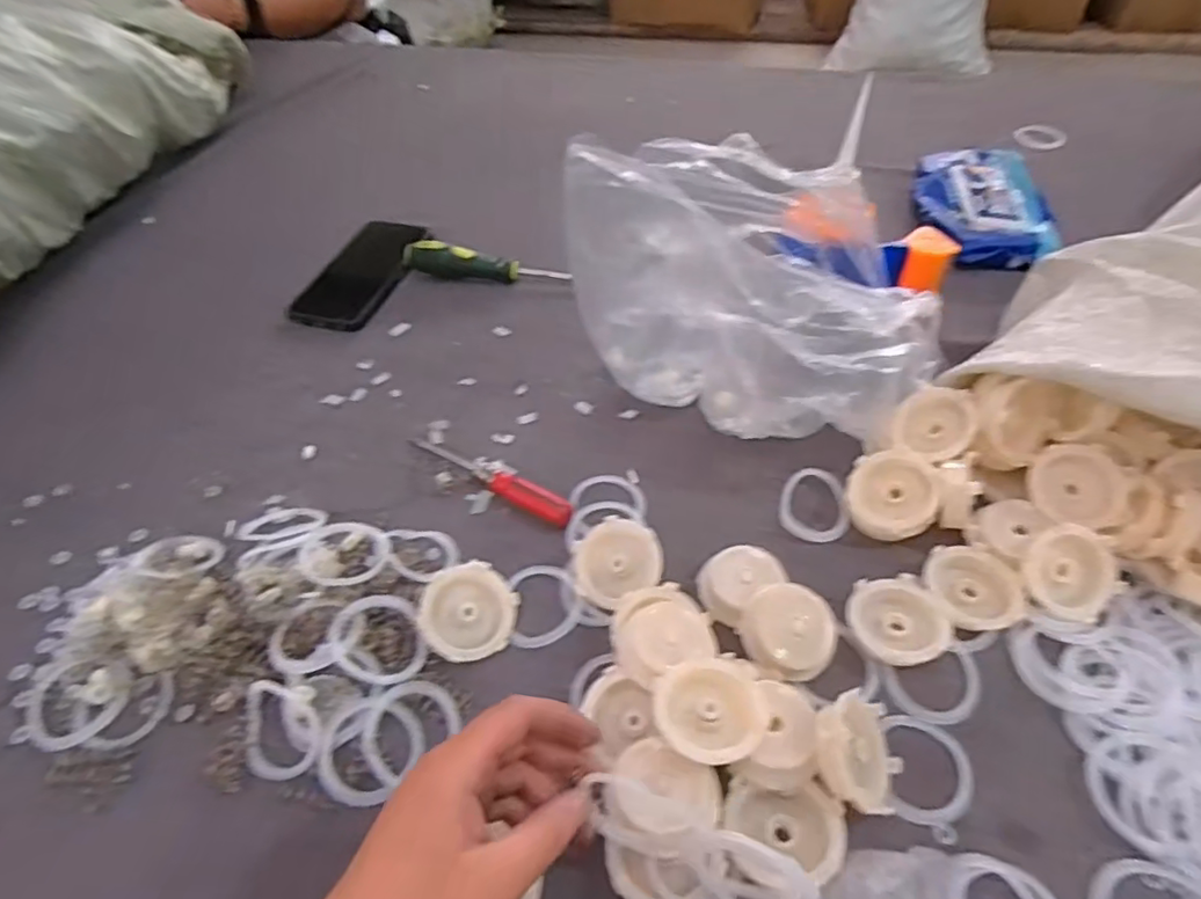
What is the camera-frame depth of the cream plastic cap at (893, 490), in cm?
43.5
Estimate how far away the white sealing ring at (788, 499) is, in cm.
45.3
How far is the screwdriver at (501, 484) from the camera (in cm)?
47.4
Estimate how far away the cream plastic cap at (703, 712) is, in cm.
33.0
